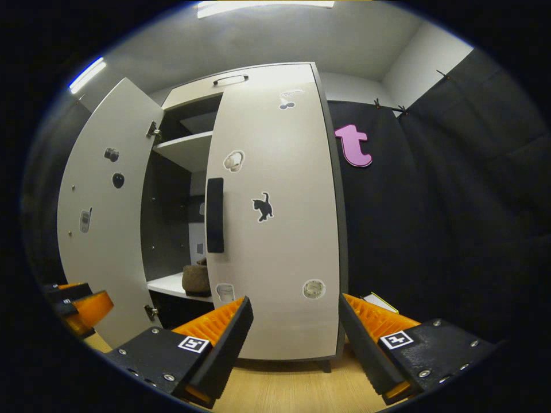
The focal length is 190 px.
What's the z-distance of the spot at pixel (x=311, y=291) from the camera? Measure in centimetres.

30.8 centimetres.

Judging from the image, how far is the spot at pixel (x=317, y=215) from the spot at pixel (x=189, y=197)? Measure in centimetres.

59.3 centimetres.

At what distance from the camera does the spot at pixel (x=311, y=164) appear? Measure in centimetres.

34.8 centimetres.

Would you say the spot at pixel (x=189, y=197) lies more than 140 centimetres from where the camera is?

No.

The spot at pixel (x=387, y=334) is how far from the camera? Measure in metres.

0.067 metres.

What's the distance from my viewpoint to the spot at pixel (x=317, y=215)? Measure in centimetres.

33.0 centimetres.

